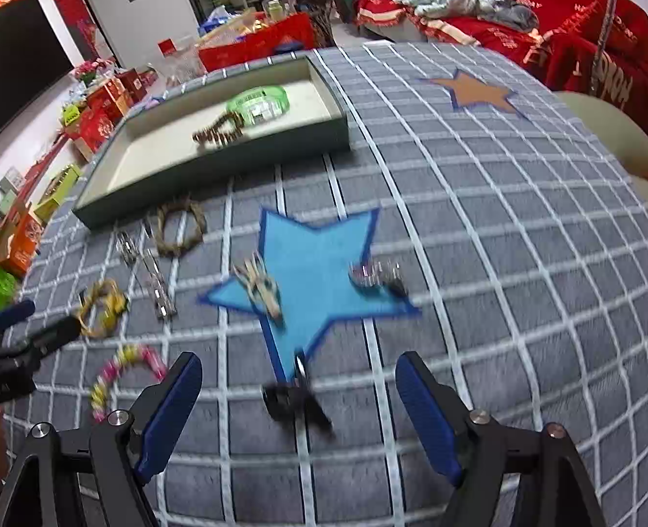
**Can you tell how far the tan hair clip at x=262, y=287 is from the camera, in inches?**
7.1 in

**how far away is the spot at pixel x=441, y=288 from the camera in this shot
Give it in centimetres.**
16.8 cm

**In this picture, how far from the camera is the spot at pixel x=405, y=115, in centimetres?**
27.8 cm

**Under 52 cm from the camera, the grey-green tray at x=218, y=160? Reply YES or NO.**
YES

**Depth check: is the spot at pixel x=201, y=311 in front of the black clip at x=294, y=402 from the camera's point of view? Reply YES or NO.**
NO

